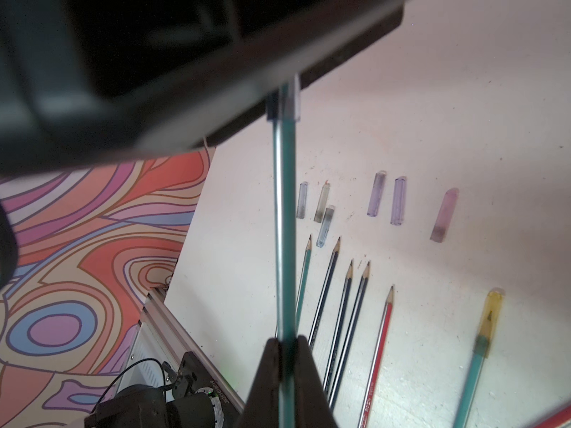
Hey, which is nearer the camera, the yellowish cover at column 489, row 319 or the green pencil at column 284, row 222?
the green pencil

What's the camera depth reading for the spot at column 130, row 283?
53.0 cm

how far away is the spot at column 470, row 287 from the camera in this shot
20.8 cm

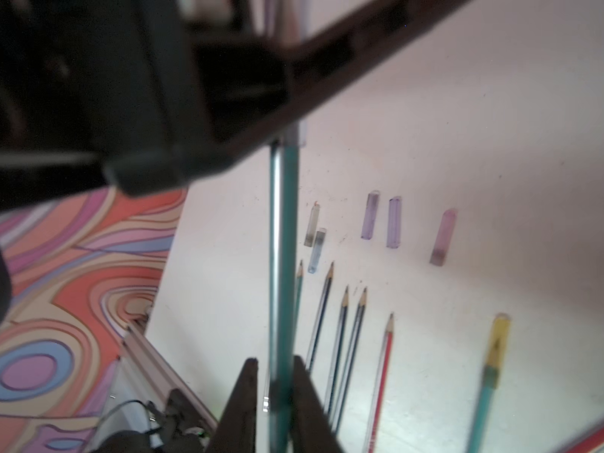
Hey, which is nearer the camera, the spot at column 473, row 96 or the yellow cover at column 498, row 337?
the yellow cover at column 498, row 337

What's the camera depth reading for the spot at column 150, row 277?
52.5 cm

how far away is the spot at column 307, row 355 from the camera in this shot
29.1 cm

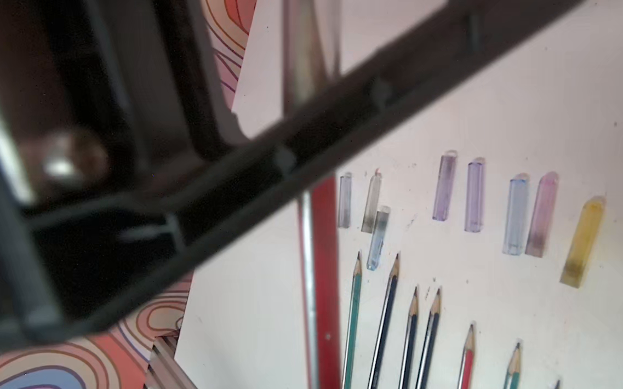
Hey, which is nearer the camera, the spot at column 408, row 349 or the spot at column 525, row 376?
the spot at column 525, row 376

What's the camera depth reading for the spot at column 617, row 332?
18.7 cm

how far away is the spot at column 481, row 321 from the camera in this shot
24.2 cm

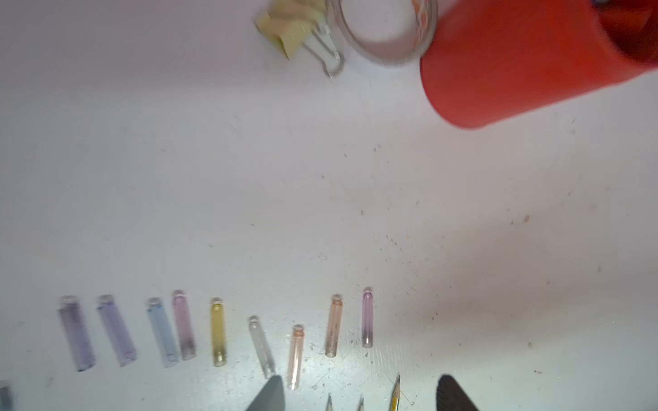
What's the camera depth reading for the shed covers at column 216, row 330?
25.9 cm

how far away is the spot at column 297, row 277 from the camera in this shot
27.1 cm

